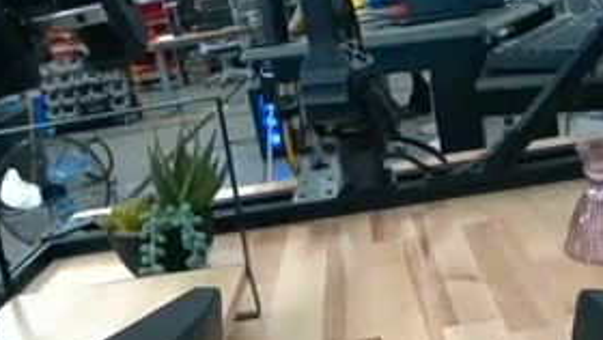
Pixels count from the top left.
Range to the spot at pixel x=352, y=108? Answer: 71.9 cm
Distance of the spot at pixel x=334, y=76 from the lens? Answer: 70.9 cm
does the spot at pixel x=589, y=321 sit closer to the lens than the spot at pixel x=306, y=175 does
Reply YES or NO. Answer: YES
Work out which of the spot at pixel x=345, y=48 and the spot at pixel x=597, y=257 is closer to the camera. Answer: the spot at pixel x=597, y=257
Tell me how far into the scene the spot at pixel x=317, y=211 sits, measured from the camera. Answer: 73.1 cm
